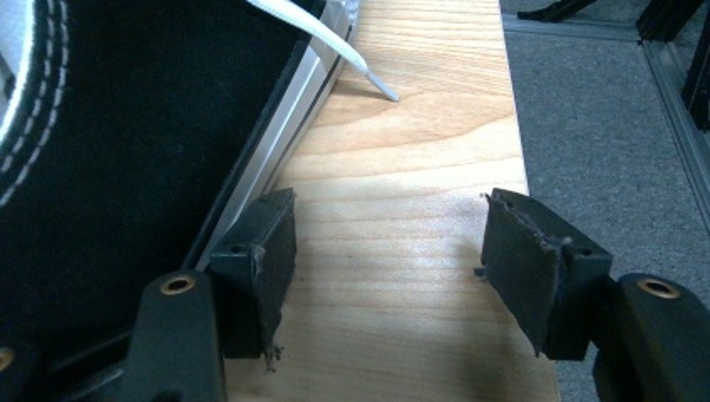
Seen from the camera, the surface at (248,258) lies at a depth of 0.065 m.
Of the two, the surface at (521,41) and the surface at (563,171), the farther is the surface at (521,41).
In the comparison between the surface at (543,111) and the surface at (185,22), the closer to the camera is the surface at (185,22).
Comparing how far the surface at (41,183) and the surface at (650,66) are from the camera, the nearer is the surface at (41,183).
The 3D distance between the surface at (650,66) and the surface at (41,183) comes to 1.352 m.
